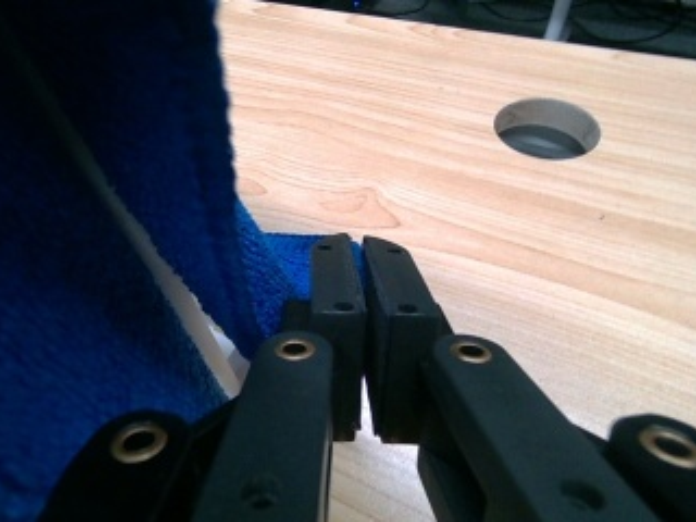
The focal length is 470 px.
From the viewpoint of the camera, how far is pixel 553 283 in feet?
0.613

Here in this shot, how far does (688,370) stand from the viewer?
0.164 meters

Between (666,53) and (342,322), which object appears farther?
(666,53)

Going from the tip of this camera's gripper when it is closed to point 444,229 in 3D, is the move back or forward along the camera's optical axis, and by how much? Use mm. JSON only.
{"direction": "forward", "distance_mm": 94}

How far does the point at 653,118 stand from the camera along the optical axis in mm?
244

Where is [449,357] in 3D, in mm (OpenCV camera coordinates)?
(15, 14, 70)

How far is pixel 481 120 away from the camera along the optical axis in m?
0.251

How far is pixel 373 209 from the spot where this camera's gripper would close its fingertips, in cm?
10.8

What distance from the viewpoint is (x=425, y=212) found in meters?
0.213

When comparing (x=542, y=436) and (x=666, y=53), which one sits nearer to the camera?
(x=542, y=436)

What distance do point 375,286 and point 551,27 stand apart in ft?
4.924

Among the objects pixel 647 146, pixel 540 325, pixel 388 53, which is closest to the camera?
pixel 540 325

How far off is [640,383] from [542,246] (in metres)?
0.062

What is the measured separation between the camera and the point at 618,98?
25.6 cm

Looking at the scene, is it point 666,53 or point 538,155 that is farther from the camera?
point 666,53

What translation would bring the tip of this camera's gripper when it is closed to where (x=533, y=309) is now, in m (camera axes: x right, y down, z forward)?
(0.068, 0.012, 0.068)

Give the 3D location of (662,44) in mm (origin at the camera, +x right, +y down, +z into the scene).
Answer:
(896, -620, 1406)

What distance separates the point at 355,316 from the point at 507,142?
7.65 inches

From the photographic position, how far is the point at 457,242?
0.201 metres

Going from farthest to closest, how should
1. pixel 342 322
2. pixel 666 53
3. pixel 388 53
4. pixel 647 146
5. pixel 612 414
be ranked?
pixel 666 53 > pixel 388 53 > pixel 647 146 > pixel 612 414 > pixel 342 322

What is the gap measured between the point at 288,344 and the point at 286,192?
0.533 ft

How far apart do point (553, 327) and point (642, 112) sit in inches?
5.67

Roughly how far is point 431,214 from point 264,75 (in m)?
0.153

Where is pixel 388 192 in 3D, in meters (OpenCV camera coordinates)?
(0.018, -0.032, 0.222)

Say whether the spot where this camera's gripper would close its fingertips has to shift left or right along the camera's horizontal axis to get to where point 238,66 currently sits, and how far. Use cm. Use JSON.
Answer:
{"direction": "left", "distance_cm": 7.2}

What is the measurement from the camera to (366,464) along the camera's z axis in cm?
14.9

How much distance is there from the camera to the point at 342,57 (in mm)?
299
